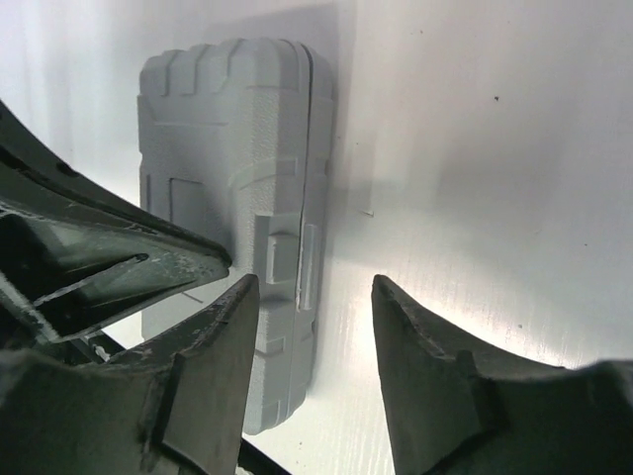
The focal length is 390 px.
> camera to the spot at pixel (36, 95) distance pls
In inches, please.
Approximately 18.4 in
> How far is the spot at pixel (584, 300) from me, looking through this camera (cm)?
Approximately 13.8 cm
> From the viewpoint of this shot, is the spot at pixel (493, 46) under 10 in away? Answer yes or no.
Yes
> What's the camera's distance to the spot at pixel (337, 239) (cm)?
Approximately 20.4 cm
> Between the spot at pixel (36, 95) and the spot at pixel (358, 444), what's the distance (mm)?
Approximately 534 mm
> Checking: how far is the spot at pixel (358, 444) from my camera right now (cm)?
Approximately 21.0 cm
